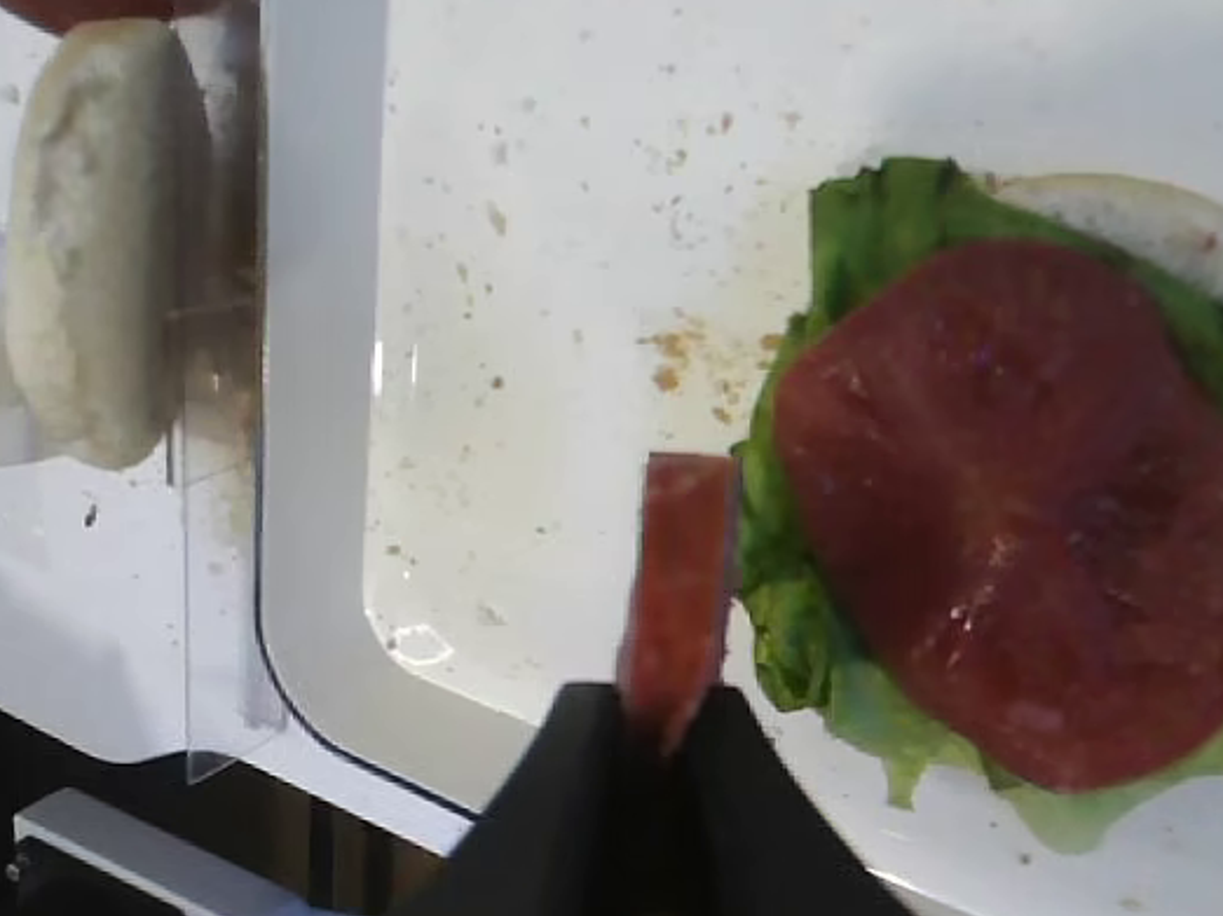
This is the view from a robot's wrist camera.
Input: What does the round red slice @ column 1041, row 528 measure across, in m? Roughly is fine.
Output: 0.06 m.
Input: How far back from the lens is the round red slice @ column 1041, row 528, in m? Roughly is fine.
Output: 0.17 m.
